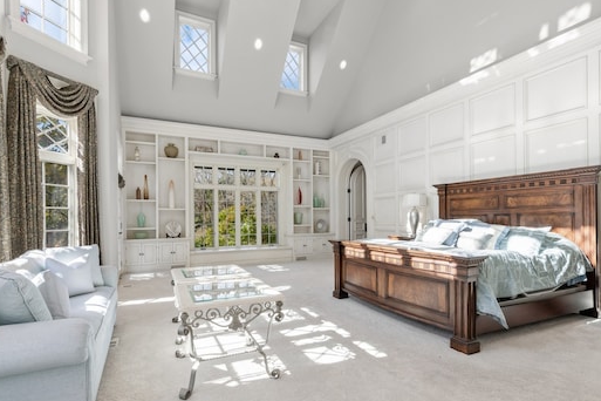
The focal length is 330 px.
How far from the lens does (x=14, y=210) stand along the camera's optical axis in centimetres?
299

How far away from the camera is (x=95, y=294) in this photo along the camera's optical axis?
2.63 meters

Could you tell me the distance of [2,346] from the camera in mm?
1291

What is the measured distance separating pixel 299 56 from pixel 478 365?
7261mm

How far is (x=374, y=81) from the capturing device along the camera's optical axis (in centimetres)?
717

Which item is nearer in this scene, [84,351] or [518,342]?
[84,351]

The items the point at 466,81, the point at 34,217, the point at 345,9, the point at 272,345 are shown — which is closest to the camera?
the point at 272,345

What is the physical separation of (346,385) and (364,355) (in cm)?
51

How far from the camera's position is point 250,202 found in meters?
7.98

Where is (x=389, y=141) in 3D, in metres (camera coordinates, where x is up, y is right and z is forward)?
(1.17, 1.77, 6.78)

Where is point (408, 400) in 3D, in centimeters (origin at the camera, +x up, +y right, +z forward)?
(-117, 62, 189)

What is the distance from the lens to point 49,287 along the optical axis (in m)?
1.82

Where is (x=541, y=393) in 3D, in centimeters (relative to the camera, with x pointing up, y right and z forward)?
(-117, 145, 200)

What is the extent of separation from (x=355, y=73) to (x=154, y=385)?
7247 mm

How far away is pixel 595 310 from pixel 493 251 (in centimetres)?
140

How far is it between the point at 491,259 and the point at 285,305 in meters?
2.21

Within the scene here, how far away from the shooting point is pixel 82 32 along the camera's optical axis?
4.28 metres

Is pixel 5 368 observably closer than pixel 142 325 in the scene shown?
Yes

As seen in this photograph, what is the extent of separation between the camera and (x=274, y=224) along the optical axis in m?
8.24

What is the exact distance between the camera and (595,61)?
152 inches

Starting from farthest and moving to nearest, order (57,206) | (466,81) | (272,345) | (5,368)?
(466,81)
(57,206)
(272,345)
(5,368)

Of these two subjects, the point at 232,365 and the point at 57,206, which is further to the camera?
the point at 57,206

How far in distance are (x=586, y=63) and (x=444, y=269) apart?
310 centimetres
